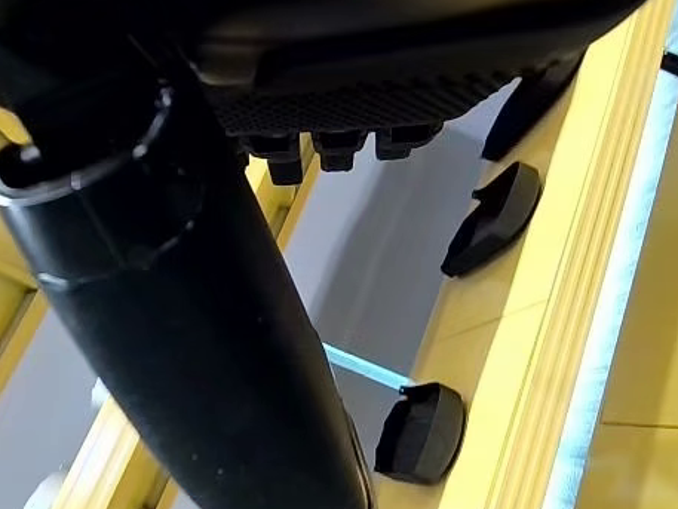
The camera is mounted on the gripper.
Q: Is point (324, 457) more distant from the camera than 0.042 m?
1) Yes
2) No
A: 1)
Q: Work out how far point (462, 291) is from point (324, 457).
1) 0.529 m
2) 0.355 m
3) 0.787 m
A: 3)
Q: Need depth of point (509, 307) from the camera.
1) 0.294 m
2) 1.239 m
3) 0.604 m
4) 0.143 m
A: 3)
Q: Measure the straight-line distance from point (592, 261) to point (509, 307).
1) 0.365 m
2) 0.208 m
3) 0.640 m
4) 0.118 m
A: 4)
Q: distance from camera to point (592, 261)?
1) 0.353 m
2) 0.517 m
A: 2)
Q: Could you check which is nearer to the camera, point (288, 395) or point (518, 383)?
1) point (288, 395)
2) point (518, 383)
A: 1)
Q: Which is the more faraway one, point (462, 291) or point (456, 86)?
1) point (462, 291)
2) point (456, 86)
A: 1)
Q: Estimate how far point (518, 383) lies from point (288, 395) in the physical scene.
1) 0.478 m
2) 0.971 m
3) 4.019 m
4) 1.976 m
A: 1)
